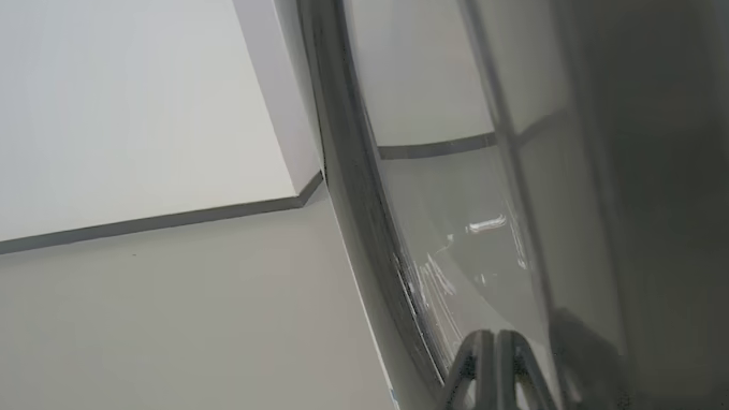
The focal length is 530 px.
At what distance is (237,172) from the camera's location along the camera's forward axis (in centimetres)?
169.5

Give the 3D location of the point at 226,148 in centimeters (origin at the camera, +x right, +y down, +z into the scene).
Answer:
(-39.1, -15.3, 170.7)

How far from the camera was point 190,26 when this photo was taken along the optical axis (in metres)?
1.68

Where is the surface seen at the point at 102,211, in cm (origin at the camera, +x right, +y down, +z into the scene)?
(-73.2, 3.3, 169.8)

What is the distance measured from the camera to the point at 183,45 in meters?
1.69

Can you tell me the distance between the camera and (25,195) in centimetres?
170.5

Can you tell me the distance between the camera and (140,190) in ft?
5.52

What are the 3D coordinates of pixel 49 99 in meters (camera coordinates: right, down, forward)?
(-0.811, -0.263, 1.637)

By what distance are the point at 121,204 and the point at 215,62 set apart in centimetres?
48.3

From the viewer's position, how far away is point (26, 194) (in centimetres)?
170.3

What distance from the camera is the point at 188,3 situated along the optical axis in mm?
1663

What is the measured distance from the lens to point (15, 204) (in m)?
1.72

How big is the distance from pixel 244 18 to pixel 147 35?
0.26 metres

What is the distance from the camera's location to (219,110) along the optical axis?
1724 mm

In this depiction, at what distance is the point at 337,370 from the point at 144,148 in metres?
0.99
